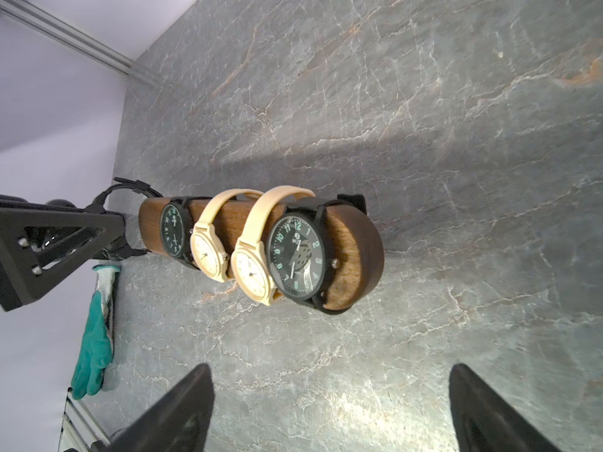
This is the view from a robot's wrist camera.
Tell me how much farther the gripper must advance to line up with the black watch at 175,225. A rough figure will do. Approx. 12 centimetres
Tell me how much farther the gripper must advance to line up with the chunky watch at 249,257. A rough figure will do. Approx. 6 centimetres
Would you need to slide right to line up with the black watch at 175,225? No
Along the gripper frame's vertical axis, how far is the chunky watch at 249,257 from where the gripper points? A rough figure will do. Up by 1 centimetre
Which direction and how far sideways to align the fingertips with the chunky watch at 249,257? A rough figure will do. Left by 5 centimetres
